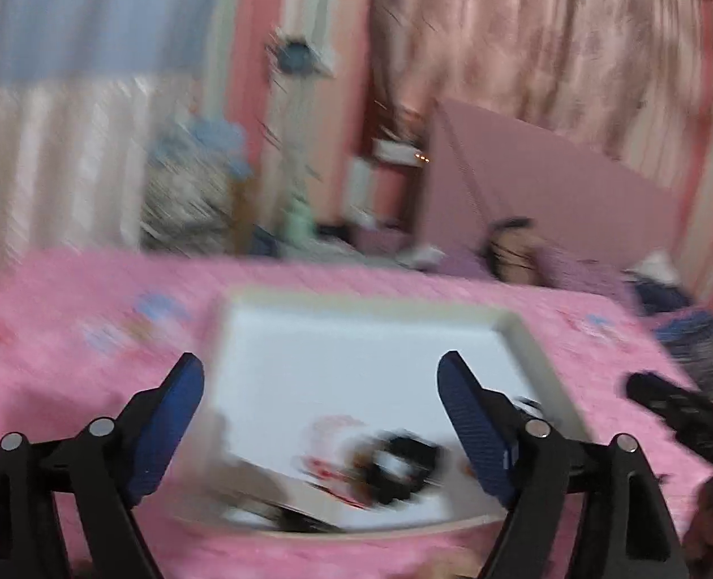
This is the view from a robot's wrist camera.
The surface at 197,169 is how far from the camera in cm? No need to be exact. Just the number.
Answer: 67
Let me know the depth of the surface at 312,452. In cm, please. No need to be exact. Just the number.
Answer: 23
What's the depth of the surface at 78,172 in this frame in cm? No need to be exact. Just the number.
Answer: 41
How much distance separates the camera from the surface at 431,16 in cm? No need to be exact. Just the number.
Answer: 85
Tell me the distance from the viewpoint to the surface at 293,32. In cm, please. No need to be exact. Just the number.
Answer: 85
Which is at less depth: the surface at 153,541 or the surface at 375,272?
Answer: surface at 153,541
